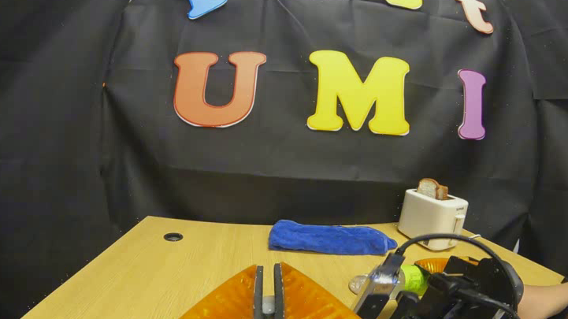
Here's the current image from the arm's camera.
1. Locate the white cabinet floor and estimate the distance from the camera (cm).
I can't find the white cabinet floor in this picture.
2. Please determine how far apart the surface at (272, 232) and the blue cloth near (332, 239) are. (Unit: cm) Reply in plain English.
Estimated: 15.6 cm.
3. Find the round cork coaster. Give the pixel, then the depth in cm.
This image doesn't seem to have a round cork coaster in it.
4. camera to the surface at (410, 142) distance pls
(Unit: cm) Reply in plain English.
I'd estimate 74.1 cm.
